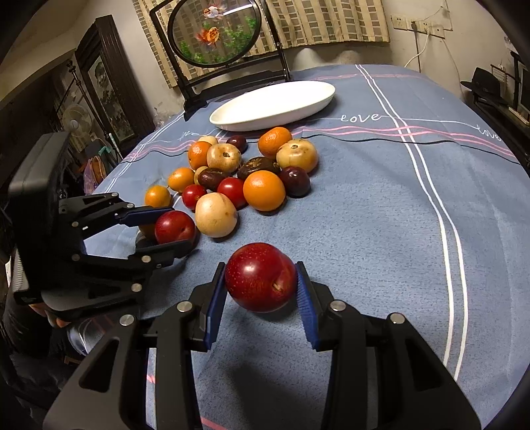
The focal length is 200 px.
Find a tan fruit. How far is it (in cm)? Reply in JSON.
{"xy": [216, 214], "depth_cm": 17.3}
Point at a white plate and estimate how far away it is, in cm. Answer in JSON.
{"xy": [271, 106], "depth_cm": 39.3}
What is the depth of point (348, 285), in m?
0.122
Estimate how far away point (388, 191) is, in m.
0.159
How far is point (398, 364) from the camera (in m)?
0.040
